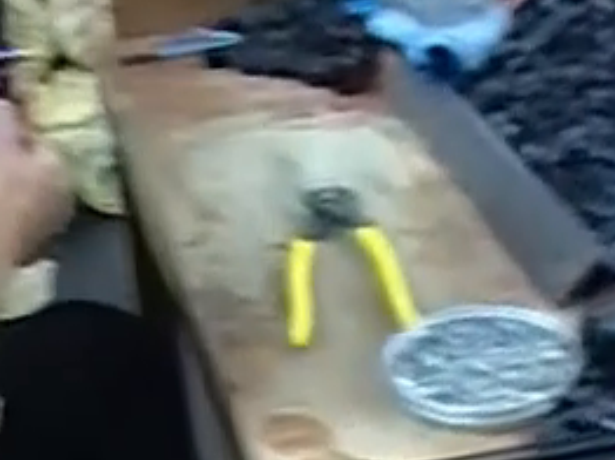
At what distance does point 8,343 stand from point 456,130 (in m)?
0.35

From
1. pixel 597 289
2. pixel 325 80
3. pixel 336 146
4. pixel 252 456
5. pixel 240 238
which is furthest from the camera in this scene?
pixel 325 80

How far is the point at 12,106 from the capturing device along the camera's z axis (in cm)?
94.9

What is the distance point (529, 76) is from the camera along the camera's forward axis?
96.8cm

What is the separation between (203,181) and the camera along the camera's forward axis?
0.92 meters

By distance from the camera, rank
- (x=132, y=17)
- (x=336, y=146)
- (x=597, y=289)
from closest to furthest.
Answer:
(x=597, y=289)
(x=336, y=146)
(x=132, y=17)

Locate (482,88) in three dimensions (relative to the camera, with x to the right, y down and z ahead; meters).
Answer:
(0.114, -0.092, 0.936)

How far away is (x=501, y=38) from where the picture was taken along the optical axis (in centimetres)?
97.7

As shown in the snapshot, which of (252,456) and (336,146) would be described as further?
(336,146)

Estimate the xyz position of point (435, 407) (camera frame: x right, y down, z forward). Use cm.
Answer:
(5.9, 8.1, 65.2)

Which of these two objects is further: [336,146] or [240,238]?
[336,146]

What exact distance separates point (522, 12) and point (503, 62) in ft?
0.24

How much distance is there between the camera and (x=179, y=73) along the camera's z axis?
1070mm

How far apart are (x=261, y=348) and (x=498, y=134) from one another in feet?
0.82

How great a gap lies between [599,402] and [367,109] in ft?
1.32

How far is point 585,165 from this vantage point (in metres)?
0.83

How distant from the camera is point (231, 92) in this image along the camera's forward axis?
1.04m

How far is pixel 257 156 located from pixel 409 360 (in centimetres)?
29.3

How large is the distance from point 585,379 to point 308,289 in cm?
19.5

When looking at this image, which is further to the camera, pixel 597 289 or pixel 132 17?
pixel 132 17

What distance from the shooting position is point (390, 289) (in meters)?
0.79

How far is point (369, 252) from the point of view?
2.568 feet

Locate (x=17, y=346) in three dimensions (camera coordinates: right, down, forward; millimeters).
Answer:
(-205, 82, 1009)
